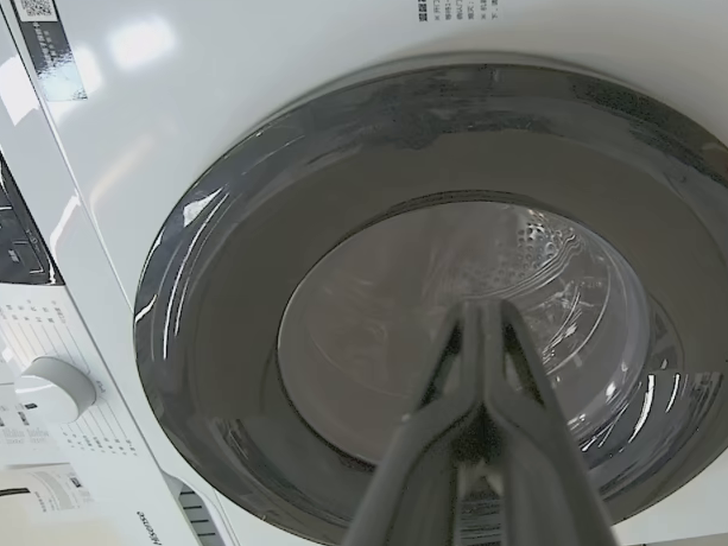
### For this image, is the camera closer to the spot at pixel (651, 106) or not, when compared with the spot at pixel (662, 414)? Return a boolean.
True

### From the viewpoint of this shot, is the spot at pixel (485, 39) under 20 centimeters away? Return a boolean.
False

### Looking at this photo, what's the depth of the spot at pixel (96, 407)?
58.9 centimeters.

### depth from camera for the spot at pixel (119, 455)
62.3 centimeters.

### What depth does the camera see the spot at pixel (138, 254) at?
48.4 centimeters.

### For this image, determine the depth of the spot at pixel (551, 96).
34.8 centimeters.

